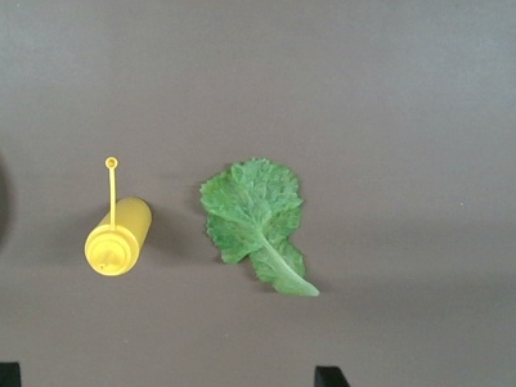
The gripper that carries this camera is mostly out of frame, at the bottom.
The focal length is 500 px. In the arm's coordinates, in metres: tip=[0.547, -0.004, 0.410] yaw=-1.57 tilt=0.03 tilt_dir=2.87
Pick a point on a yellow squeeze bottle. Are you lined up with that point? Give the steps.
Yellow squeeze bottle: pixel (119, 239)
Spot straight below the gripper: (194, 198)
Offset right in the image ≈ -0.062 m
Offset up in the image ≈ -0.013 m
Image right, in the arm's axes = (cos(yaw), sin(yaw)) = (cos(-1.57), sin(-1.57)) = (0.001, -1.000)
Image up, in the arm's axes = (-sin(yaw), cos(yaw)) = (1.000, 0.001)
Move = offset right × image right + offset up × image up = -0.062 × (0.001, -1.000) + (-0.013) × (1.000, 0.001) = (-0.013, 0.062) m
Target = tip + move = (0.547, -0.004) + (-0.013, 0.062) = (0.534, 0.058) m
Distance to move = √((-0.013)² + 0.062²) = 0.063 m
Lined up (within 0.02 m)? 0.063 ≥ 0.02, so no
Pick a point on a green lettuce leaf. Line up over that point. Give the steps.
Green lettuce leaf: pixel (256, 220)
Spot straight below the gripper: (194, 198)
Offset right in the image ≈ 0.068 m
Offset up in the image ≈ -0.023 m
Image right, in the arm's axes = (cos(yaw), sin(yaw)) = (cos(-1.57), sin(-1.57)) = (0.001, -1.000)
Image up, in the arm's axes = (-sin(yaw), cos(yaw)) = (1.000, 0.001)
Move = offset right × image right + offset up × image up = 0.068 × (0.001, -1.000) + (-0.023) × (1.000, 0.001) = (-0.023, -0.068) m
Target = tip + move = (0.547, -0.004) + (-0.023, -0.068) = (0.524, -0.072) m
Distance to move = √((-0.023)² + (-0.068)²) = 0.072 m
Lined up already (within 0.02 m)? 0.072 ≥ 0.02, so no
